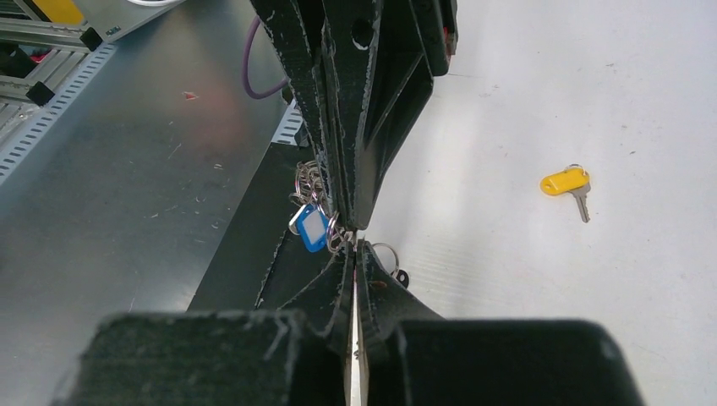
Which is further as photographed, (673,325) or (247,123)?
(247,123)

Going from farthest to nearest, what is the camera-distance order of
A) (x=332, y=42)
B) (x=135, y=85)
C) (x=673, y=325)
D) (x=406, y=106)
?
(x=135, y=85)
(x=673, y=325)
(x=406, y=106)
(x=332, y=42)

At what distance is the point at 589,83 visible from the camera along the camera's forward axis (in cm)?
44.0

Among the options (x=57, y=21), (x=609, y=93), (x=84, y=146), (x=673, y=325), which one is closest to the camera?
(x=673, y=325)

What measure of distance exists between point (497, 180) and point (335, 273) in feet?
1.061

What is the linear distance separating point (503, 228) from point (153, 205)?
39.0 centimetres

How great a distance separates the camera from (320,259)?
0.369m

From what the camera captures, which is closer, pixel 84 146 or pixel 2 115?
pixel 84 146

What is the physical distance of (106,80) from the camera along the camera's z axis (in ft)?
1.802

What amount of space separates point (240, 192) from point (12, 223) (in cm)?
28.6

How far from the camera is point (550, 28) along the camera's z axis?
1.617ft

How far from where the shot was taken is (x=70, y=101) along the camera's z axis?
0.537m

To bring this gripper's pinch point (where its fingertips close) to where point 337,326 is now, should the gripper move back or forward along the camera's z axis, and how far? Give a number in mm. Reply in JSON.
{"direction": "back", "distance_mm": 81}

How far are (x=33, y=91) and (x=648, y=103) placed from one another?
2.672ft

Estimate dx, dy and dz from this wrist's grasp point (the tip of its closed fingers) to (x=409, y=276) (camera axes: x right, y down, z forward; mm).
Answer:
(49, 49, 198)

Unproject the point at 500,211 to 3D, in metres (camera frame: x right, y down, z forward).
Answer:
(0.144, 0.005, 0.370)

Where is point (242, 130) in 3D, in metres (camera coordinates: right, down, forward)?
(-0.150, -0.097, 0.467)

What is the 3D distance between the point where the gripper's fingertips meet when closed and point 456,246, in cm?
22.9

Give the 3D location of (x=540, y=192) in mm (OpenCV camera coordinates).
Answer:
(187, -14, 375)

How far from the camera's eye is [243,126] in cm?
47.0

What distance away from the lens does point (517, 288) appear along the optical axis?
33.1 cm

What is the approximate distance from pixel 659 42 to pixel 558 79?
14.4 cm

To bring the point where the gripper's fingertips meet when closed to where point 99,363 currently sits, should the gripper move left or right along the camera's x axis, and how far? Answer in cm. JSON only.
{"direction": "left", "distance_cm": 2.1}

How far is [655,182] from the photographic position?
36.6 cm

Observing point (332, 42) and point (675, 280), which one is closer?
point (332, 42)

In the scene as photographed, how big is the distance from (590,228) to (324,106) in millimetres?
323

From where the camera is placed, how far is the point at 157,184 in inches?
17.30
